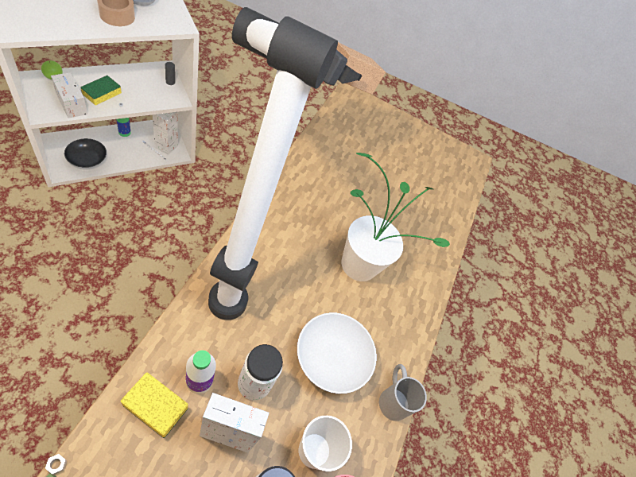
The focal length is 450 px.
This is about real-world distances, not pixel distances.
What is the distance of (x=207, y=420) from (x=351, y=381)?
338 millimetres

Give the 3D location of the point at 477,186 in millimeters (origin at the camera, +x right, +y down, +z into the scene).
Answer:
(493, -161, 1390)

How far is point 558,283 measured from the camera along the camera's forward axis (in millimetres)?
2108

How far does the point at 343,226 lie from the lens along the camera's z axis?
1.178m

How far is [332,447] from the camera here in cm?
85.9

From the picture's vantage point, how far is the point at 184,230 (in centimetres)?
176.7

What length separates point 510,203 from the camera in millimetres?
2325

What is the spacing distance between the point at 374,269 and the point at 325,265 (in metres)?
0.136

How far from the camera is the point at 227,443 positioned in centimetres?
81.3

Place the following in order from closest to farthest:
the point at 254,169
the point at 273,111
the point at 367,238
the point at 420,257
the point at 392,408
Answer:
the point at 273,111 < the point at 254,169 < the point at 392,408 < the point at 367,238 < the point at 420,257

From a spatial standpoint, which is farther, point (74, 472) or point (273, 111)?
point (74, 472)

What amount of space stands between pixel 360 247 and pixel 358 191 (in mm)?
124

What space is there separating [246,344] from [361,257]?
1.014ft

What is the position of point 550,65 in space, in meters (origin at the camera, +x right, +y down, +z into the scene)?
(1.207, -0.897, 2.332)

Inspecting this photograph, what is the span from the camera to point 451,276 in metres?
1.177

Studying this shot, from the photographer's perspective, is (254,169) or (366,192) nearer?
(254,169)

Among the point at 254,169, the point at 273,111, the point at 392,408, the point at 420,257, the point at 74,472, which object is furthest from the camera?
the point at 420,257

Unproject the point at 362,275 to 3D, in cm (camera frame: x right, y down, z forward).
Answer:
(10.4, 8.7, 106.2)

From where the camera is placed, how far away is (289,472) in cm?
73.8

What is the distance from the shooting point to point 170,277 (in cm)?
164.9

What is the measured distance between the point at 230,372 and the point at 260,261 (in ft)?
0.876

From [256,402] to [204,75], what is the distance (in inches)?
72.78
